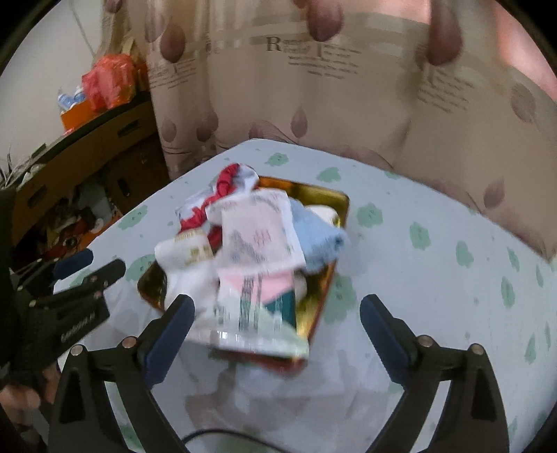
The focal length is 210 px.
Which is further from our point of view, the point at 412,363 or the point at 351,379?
the point at 351,379

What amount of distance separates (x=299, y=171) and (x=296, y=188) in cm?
13.3

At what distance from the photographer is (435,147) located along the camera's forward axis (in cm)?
32.0

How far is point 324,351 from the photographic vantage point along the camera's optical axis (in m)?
0.18

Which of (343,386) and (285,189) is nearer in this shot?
(343,386)

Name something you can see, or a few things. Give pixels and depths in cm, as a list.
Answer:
- bed (435, 279): 23.2 cm
- blue cloth (318, 233): 18.1 cm
- gold tray (336, 202): 28.8 cm
- flowered wipe packet (259, 230): 17.5 cm

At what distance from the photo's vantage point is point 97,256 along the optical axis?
0.27 m

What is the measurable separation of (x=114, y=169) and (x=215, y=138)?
434 mm

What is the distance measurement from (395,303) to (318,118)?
422mm

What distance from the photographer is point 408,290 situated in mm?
225

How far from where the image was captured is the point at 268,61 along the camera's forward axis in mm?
394

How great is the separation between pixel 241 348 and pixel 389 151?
45.9 cm

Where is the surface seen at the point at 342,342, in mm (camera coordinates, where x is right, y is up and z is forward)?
(65, -106, 189)

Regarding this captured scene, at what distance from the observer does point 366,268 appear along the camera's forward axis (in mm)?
253

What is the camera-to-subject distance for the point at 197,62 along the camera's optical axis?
1.527 ft

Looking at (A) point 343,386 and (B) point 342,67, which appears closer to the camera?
(A) point 343,386

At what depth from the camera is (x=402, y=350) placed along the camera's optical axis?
62 mm

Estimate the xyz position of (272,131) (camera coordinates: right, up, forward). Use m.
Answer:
(-0.014, 0.291, 0.546)
